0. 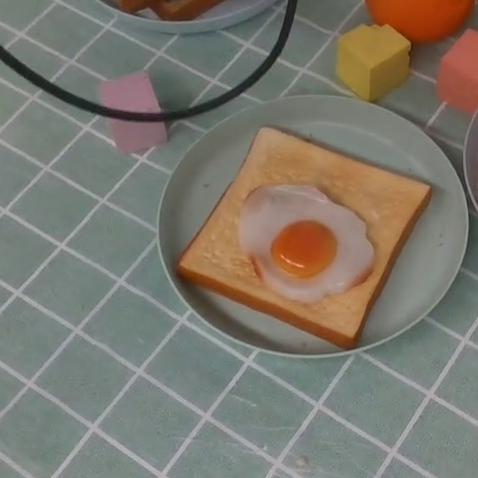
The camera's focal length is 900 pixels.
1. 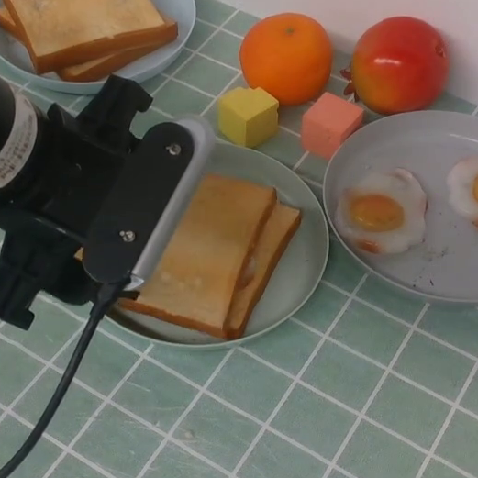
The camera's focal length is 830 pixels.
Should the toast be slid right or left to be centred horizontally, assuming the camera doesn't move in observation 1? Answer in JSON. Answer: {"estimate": "right"}
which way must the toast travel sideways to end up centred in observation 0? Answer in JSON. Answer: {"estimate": "left"}
